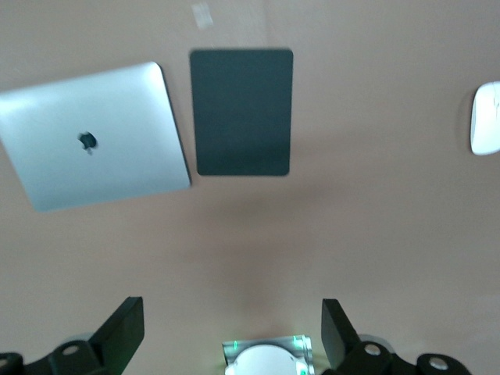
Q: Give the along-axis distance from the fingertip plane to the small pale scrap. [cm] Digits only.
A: 31.9
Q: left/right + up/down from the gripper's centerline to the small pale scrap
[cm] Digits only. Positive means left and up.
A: [+6.3, +29.5]
